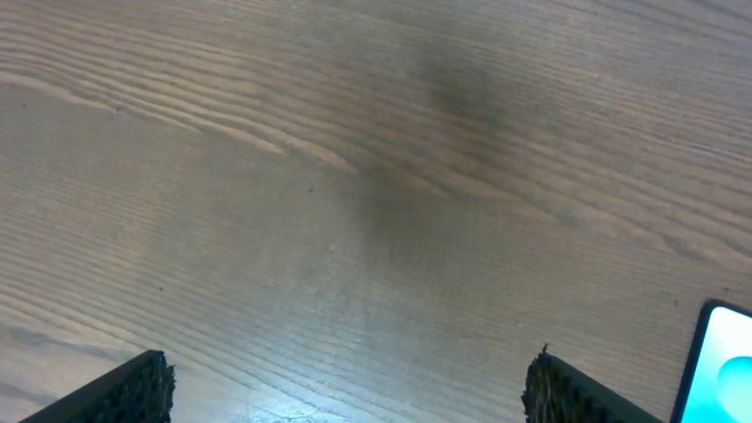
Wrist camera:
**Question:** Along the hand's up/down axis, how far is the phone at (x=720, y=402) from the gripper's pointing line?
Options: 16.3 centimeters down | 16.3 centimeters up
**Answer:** 16.3 centimeters down

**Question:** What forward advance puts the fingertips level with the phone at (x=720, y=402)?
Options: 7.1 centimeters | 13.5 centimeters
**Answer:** 13.5 centimeters

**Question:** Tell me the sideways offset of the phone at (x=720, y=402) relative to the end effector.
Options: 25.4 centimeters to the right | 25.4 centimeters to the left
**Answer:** 25.4 centimeters to the right

